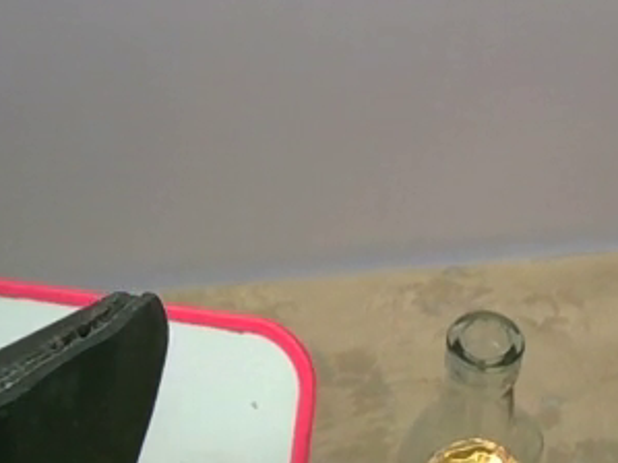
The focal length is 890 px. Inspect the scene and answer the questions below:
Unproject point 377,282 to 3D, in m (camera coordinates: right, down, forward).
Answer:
(0.056, 0.039, 0.708)

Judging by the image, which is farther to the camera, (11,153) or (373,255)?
(373,255)

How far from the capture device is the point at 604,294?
68.5 cm

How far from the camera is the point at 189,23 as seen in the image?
56.2 centimetres

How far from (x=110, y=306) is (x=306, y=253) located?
1.858 feet

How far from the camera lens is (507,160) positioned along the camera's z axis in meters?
0.65

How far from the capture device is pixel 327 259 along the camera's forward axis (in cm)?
71.3

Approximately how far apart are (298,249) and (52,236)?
0.17m

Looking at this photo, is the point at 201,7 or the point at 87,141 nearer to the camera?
the point at 201,7

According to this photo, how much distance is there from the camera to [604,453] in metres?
0.58

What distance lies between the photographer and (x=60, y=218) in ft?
2.19

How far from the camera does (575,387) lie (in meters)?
0.62

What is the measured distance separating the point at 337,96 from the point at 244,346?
298 millimetres

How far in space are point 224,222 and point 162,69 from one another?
13.8cm

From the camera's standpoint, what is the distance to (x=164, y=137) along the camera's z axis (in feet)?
2.04

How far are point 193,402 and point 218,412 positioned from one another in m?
0.01

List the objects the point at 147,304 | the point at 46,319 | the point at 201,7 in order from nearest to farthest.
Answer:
1. the point at 147,304
2. the point at 46,319
3. the point at 201,7

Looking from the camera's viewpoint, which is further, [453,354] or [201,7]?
[201,7]

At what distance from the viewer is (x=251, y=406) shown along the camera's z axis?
34.2 centimetres

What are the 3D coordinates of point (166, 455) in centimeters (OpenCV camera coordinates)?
(-5.0, 8.2, 35.1)

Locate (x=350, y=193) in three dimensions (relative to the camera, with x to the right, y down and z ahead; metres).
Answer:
(0.033, -0.029, 0.665)

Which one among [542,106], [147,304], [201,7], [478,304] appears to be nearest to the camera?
[147,304]

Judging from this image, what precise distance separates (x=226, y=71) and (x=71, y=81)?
9.5 centimetres
